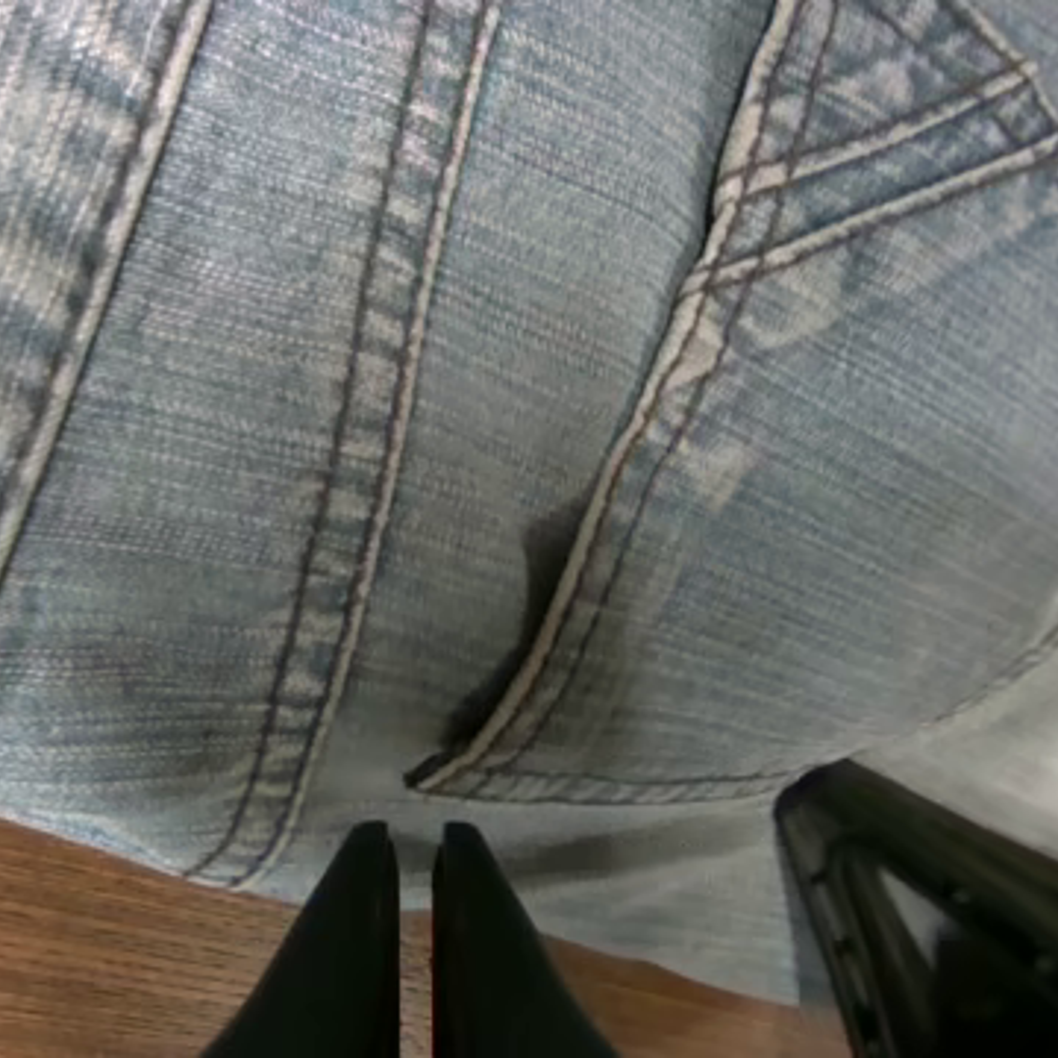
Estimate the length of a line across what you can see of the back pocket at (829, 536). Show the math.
Real size ≈ 12.0 cm
Edge pixels: (706, 797), (1039, 96)
Apparent size = sqrt((1039 - 706)^2 + (797 - 96)^2) = 776 px
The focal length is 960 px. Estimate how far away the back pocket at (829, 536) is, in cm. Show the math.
Depth = focal length * real size / apparent size = 960 * 12.0 / 776 = 14.8 cm
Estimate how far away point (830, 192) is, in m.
0.13
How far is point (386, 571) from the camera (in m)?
0.12
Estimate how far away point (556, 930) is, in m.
0.17
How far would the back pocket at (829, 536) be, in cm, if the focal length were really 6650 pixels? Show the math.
Depth = focal length * real size / apparent size = 6650 * 12.0 / 776 = 102.8 cm
